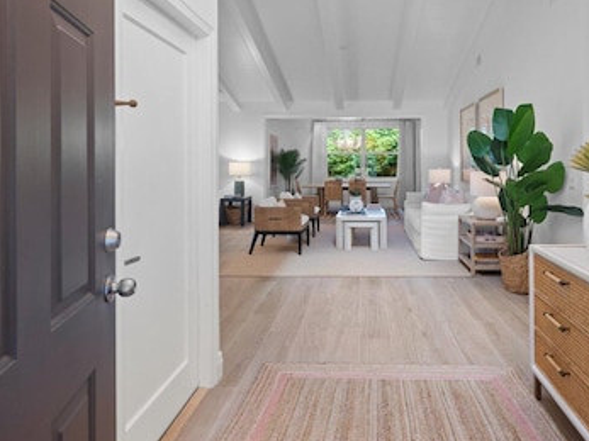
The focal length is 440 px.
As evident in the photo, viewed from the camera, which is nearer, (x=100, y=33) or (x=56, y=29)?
(x=56, y=29)

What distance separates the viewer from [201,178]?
233 centimetres

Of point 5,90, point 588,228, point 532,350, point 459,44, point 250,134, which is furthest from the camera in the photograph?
point 250,134

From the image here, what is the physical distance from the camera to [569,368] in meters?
1.75

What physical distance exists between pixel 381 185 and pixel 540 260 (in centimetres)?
959

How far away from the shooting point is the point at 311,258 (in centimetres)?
558

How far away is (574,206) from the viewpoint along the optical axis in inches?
139

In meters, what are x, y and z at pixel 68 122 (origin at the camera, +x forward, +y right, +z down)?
(0.91, -0.43, -0.20)

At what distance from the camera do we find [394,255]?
559 centimetres

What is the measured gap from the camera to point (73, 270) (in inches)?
38.0

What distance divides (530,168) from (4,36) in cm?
391

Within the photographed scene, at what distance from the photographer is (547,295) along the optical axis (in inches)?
77.3

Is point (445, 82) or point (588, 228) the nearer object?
point (588, 228)

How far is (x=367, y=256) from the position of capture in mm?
5561

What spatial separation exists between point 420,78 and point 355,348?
5.85 metres

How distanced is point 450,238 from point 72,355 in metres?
4.77

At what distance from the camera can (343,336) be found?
121 inches

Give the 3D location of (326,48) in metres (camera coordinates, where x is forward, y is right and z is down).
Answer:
(6.14, 0.51, -2.54)

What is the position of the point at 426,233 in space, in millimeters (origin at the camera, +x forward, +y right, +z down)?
(5217, 1665, 140)

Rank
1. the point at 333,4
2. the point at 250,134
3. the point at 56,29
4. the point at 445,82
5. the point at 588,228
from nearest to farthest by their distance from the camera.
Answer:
the point at 56,29
the point at 588,228
the point at 333,4
the point at 445,82
the point at 250,134

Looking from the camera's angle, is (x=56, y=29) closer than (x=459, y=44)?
Yes

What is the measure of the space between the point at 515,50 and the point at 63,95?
197 inches

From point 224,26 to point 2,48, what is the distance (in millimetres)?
5966
